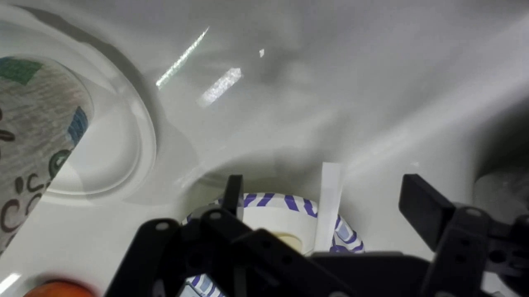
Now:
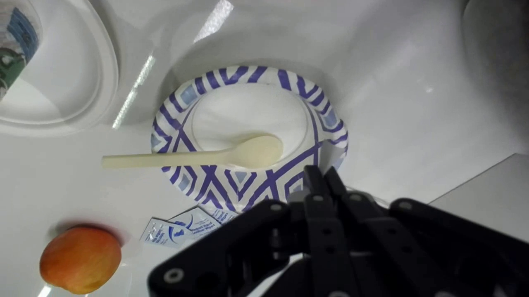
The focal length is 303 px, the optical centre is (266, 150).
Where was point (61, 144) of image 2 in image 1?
[72, 209]
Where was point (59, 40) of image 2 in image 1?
[106, 129]
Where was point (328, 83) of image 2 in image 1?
[344, 204]
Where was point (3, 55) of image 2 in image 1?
[59, 157]
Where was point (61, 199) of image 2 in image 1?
[52, 255]
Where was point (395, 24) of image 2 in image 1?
[417, 171]
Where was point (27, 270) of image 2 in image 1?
out of view
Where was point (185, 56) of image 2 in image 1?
[219, 161]
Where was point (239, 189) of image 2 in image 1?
hidden
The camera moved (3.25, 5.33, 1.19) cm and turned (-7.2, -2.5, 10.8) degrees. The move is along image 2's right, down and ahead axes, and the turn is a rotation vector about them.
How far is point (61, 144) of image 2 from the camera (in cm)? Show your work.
Same point in image 1: (72, 209)
Lens distortion: small
Without the rotation = (72, 209) rotated by (7.2, 2.5, -10.8) degrees = (104, 202)
Shift in y = 202 − 144 = 58 px
Pixels from centre = 202 − 150 = 52 px
Depth = (focal length × move down − pixels from centre × move ahead) / shift = (303 × 5.33 − 52 × 1.19) / 58 = (1614.99 − 61.88) / 58 = 1553.11 / 58 = 26.8 cm
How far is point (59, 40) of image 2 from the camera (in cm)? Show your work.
Same point in image 1: (106, 129)
Lens distortion: small
Without the rotation = (106, 129) rotated by (7.2, 2.5, -10.8) degrees = (116, 120)
Shift in y = 120 − 40 = 80 px
Pixels from centre = 120 − 150 = -30 px
Depth = (focal length × move down − pixels from centre × move ahead) / shift = (303 × 5.33 − (-30) × 1.19) / 80 = (1614.99 − (-35.7)) / 80 = 1650.69 / 80 = 20.6 cm
